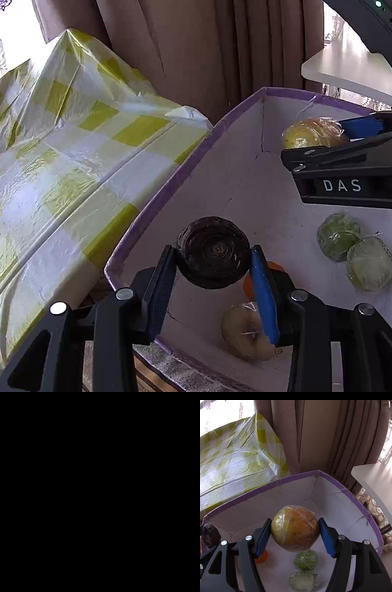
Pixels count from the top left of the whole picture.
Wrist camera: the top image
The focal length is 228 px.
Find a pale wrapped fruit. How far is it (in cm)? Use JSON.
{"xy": [246, 331], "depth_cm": 17.5}
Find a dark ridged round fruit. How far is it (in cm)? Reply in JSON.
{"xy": [213, 252], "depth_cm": 11.3}
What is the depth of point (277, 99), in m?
0.29
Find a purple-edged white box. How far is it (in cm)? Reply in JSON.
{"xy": [175, 180], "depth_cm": 18.9}
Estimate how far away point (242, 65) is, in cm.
71.1
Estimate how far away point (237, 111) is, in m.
0.25
